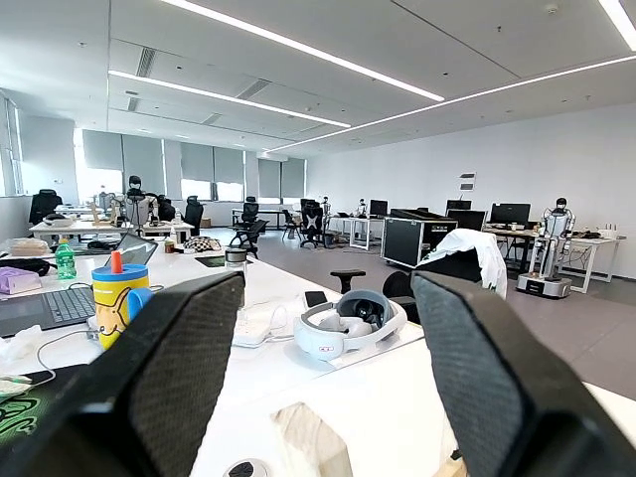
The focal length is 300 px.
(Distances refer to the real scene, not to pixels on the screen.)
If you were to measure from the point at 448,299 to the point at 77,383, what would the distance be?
7.7 cm

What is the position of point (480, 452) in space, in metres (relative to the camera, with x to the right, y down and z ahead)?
(0.032, 0.040, 0.062)

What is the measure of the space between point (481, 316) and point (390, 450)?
0.435m

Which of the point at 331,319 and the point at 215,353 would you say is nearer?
the point at 215,353

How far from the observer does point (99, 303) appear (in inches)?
20.14

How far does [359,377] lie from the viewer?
0.591 metres

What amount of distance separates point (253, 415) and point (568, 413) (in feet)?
1.662

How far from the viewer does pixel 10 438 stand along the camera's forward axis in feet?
1.332

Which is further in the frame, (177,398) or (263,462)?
(263,462)

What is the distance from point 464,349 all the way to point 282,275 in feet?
4.339

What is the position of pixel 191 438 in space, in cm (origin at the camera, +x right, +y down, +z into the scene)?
(-3.0, 4.0, 6.8)

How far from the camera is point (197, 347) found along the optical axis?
0.070 meters

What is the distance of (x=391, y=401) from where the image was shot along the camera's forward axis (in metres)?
0.520

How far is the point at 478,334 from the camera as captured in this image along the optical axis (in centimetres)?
6.3

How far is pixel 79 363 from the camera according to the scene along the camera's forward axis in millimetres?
612

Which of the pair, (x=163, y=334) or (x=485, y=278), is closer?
(x=163, y=334)

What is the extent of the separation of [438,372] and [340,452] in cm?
8.0

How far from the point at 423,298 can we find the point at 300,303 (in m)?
0.926

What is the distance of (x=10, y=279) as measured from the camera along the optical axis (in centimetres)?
99.1

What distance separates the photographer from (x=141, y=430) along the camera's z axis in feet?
0.171

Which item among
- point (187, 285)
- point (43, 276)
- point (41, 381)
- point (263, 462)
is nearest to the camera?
point (187, 285)

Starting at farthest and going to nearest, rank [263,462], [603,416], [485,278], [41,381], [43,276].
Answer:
[485,278]
[43,276]
[41,381]
[263,462]
[603,416]

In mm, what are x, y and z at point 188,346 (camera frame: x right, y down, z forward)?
(-30, 19, 66)
